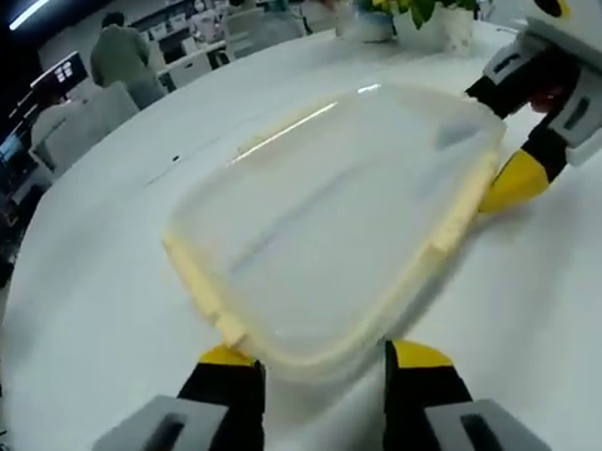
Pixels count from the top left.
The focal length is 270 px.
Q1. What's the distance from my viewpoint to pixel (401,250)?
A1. About 14.0 cm

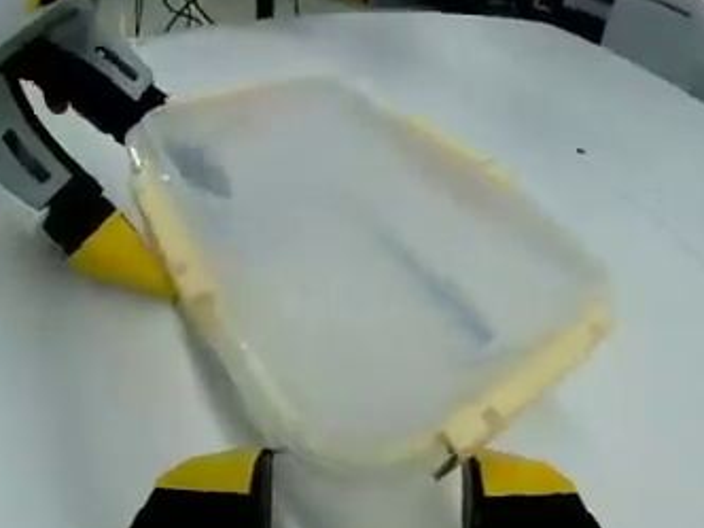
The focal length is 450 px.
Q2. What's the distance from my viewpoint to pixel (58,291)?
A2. About 18.9 cm

